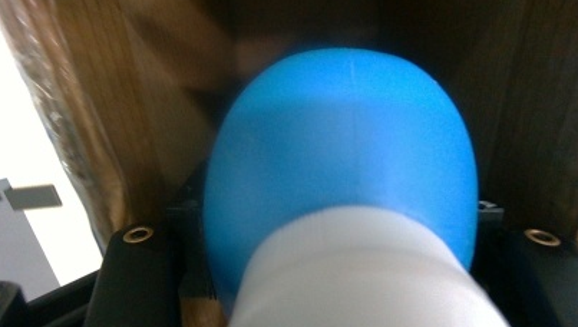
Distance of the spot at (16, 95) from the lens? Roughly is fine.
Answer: Approx. 9 inches.
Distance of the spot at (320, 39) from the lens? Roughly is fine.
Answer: Approx. 8 inches.
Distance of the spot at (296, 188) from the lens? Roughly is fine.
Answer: Approx. 3 inches.
